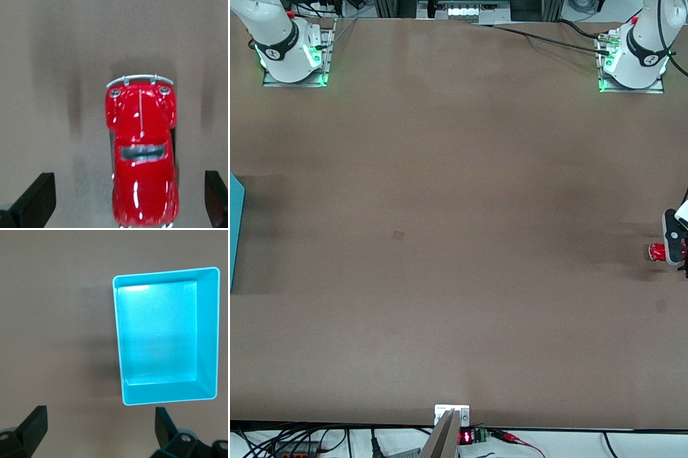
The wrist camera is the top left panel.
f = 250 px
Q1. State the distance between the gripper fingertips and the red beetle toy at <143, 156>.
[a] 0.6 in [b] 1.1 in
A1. b

